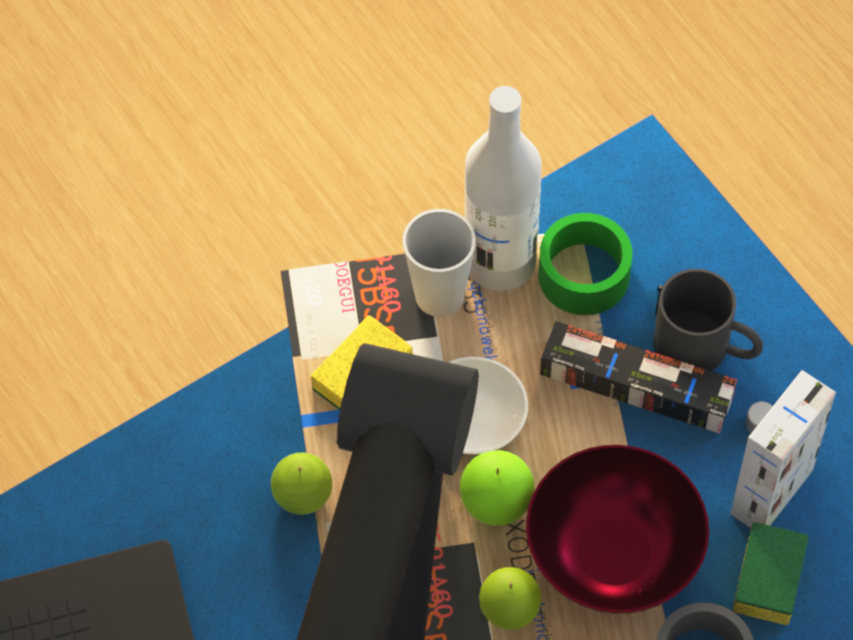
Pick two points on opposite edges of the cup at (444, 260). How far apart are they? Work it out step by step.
True size: about 6.6 cm
Opposite edges: (409, 269), (472, 254)
Size in the image = sqrt((472 - 409)^2 + (269 - 254)^2) = 65 px
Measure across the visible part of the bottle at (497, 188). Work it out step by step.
True size: about 7.4 cm
Opposite edges: (465, 188), (540, 188)
Size in the image = 540 - 465 = 75 px
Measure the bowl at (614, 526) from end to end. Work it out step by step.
True size: about 17.2 cm
Opposite edges: (554, 466), (679, 591)
Size in the image = sqrt((679 - 554)^2 + (591 - 466)^2) = 177 px
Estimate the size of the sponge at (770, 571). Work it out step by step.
True size: about 9.1 cm
Opposite edges: (760, 618), (781, 528)
Size in the image = sqrt((781 - 760)^2 + (618 - 528)^2) = 92 px
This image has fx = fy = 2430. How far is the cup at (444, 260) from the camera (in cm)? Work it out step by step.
Depth = focal length * true size / size in the image = 2430 * 6.6 / 65 = 246.7 cm
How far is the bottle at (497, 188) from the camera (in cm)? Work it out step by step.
Depth = focal length * true size / size in the image = 2430 * 7.4 / 75 = 239.8 cm
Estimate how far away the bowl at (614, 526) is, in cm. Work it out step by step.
Depth = focal length * true size / size in the image = 2430 * 17.2 / 177 = 236.1 cm
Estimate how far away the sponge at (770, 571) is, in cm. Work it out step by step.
Depth = focal length * true size / size in the image = 2430 * 9.1 / 92 = 240.4 cm
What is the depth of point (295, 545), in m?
2.413
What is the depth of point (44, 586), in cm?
238.2
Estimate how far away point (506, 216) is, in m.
2.419
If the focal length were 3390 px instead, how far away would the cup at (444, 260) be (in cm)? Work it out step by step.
Depth = focal length * true size / size in the image = 3390 * 6.6 / 65 = 344.2 cm
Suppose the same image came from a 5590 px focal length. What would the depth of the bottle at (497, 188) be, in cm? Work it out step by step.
Depth = focal length * true size / size in the image = 5590 * 7.4 / 75 = 551.5 cm
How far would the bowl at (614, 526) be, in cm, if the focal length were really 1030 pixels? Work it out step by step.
Depth = focal length * true size / size in the image = 1030 * 17.2 / 177 = 100.1 cm
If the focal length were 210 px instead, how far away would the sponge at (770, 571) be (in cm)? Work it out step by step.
Depth = focal length * true size / size in the image = 210 * 9.1 / 92 = 20.8 cm
